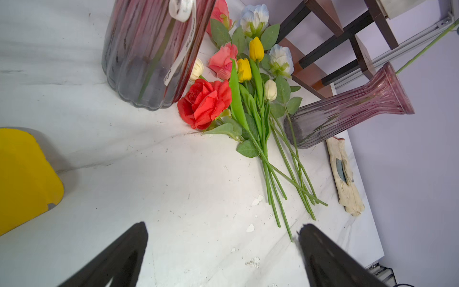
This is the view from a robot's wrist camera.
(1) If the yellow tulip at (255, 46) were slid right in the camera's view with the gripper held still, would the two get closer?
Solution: No.
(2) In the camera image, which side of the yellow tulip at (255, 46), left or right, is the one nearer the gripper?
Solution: Left.
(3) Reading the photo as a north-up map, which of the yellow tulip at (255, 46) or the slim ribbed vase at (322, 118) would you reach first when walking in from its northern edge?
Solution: The yellow tulip.
